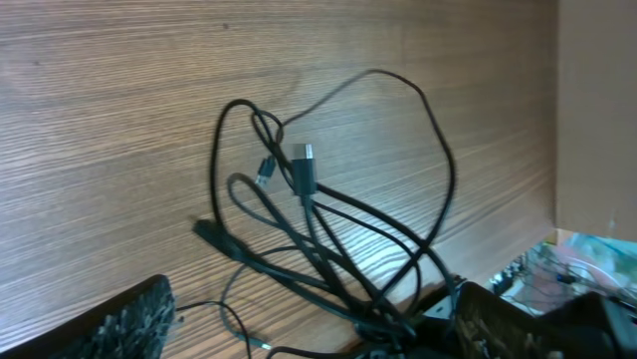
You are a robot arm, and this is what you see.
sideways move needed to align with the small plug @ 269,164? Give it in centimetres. 5.8 centimetres to the left
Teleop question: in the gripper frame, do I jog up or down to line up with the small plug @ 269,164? down
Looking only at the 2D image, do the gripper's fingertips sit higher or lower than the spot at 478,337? higher
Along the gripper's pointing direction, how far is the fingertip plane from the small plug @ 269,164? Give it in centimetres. 27.6 centimetres
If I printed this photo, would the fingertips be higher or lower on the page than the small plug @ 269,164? lower
